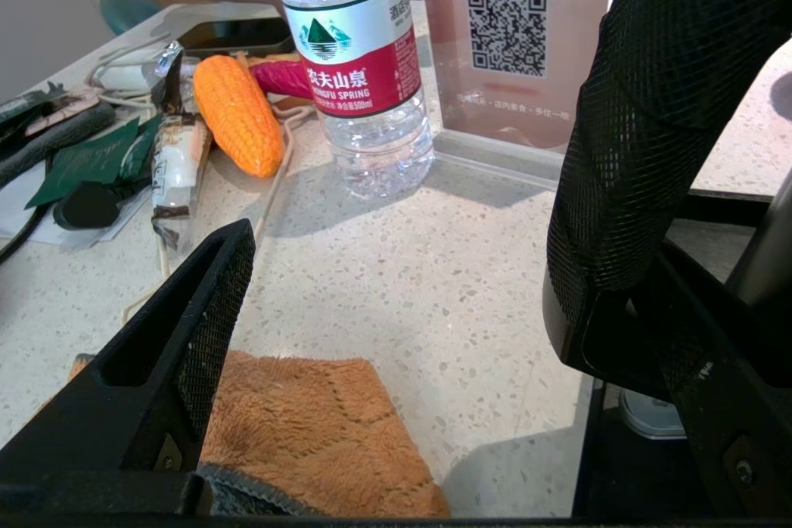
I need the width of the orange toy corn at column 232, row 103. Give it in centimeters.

4.5 cm

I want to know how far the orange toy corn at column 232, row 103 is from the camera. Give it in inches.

13.6 in

